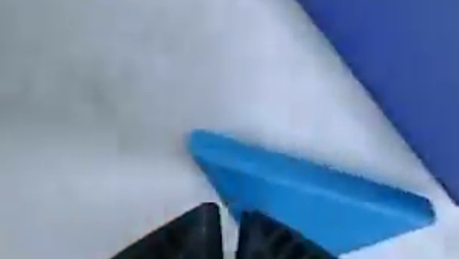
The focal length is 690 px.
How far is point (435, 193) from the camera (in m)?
0.131
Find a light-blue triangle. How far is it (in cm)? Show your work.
Position in the image: (337, 209)
Edge pixels: (204, 170), (401, 233)
Size in pixels = sqrt((401 - 204)^2 + (233 - 170)^2) = 207 px
True size: about 3.9 cm
Distance from the camera = focal length * true size / size in pixels = 690 * 3.9 / 207 = 13.0 cm
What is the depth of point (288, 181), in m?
0.126
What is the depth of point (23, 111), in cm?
12.6
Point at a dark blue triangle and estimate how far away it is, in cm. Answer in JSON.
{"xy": [426, 9], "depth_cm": 10.5}
